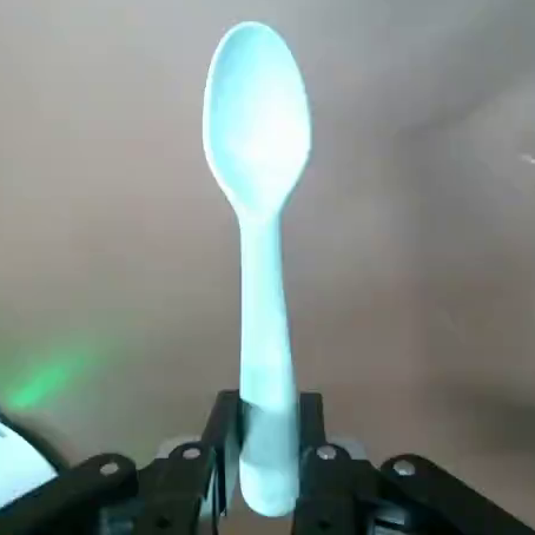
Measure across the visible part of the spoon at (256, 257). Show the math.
Physical size ≈ 14.5 cm
Edge pixels: (256, 22), (256, 510)
Apparent size = 510 − 22 = 488 px
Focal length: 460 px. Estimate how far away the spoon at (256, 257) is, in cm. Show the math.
Depth = focal length × physical size ÷ apparent size = 460 × 14.5 ÷ 488 = 13.7 cm
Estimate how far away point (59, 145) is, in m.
0.29
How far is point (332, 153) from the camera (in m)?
0.22
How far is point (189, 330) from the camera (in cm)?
31.6
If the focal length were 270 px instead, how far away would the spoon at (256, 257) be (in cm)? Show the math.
Depth = focal length × physical size ÷ apparent size = 270 × 14.5 ÷ 488 = 8.0 cm
